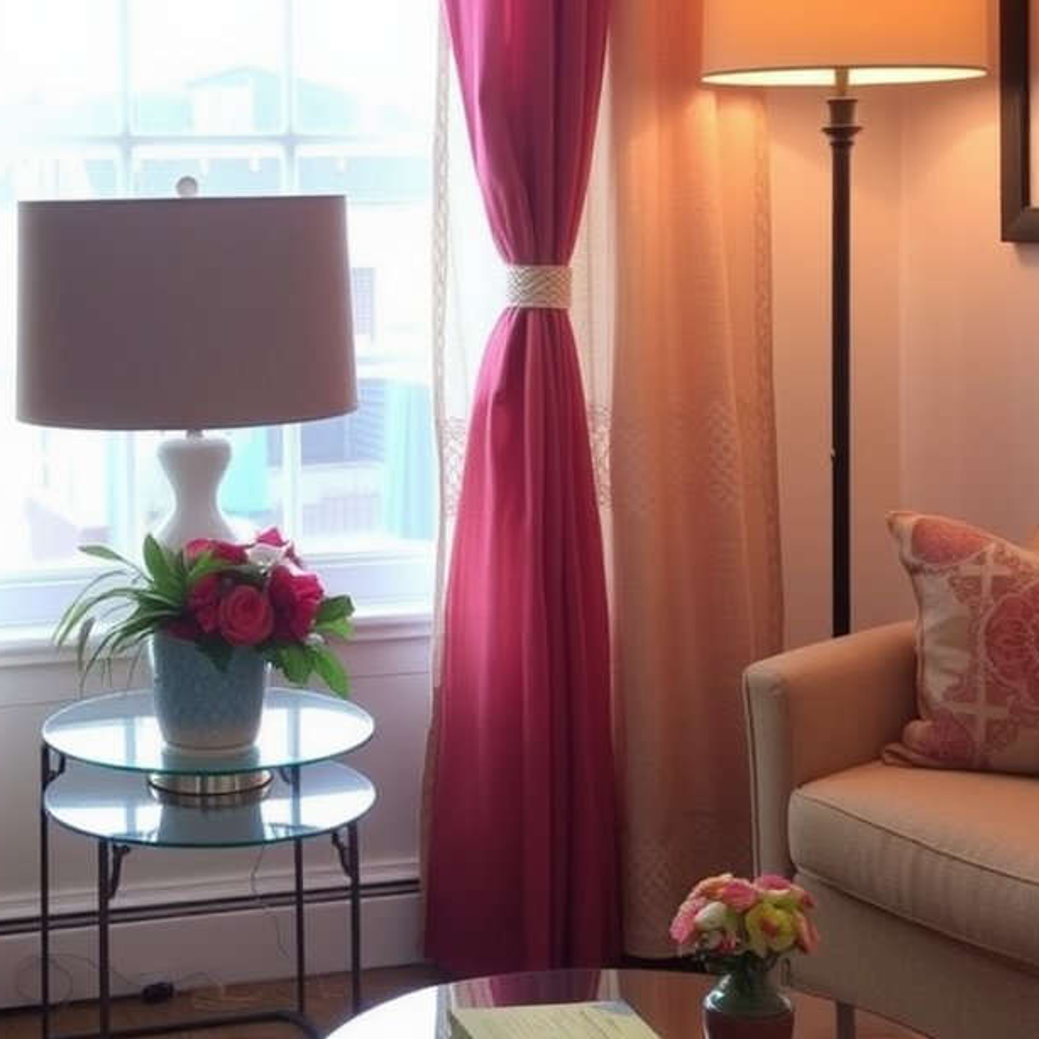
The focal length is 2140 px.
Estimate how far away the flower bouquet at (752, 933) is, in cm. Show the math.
Edge pixels: (670, 928), (815, 928)
True size ≈ 15.0 cm
Apparent size = 815 − 670 = 145 px
Distance = focal length × true size ÷ apparent size = 2140 × 15.0 ÷ 145 = 221.4 cm
